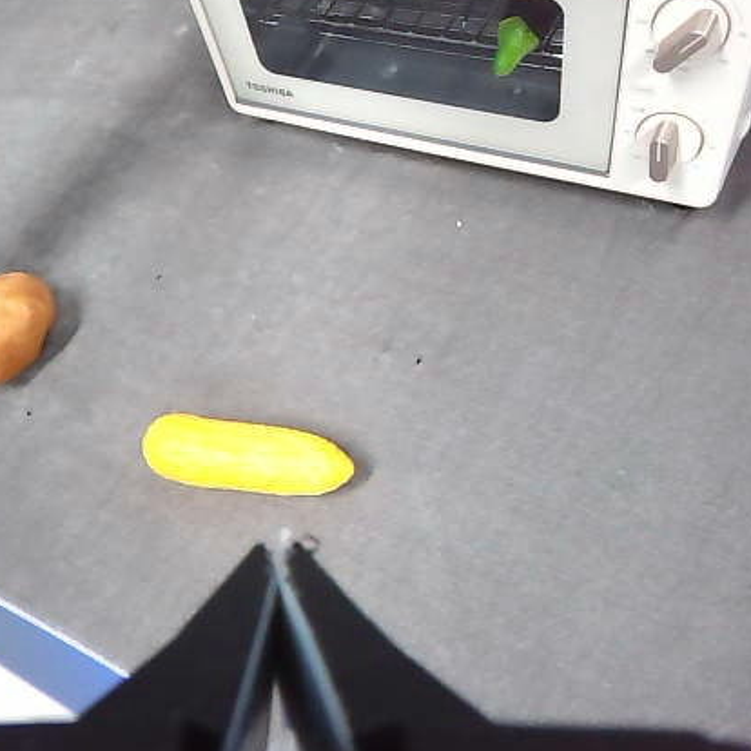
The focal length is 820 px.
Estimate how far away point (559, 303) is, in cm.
53.0
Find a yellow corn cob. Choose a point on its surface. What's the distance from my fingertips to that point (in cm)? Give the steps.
Where the fingertips would meet: at (280, 563), depth ≈ 13.4 cm
Yellow corn cob: at (245, 456), depth ≈ 48.8 cm
Forward = object depth - fingertip depth = 48.8 - 13.4 = 35.4 cm
Right of the fingertips ≈ -2.1 cm
Down from the fingertips ≈ 0.4 cm
Total distance = sqrt(forward^2 + right^2 + down^2) = sqrt(35.4^2 + (-2.1)^2 + 0.4^2) = 35.5 cm
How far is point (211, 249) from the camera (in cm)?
62.6
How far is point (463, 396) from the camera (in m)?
0.52
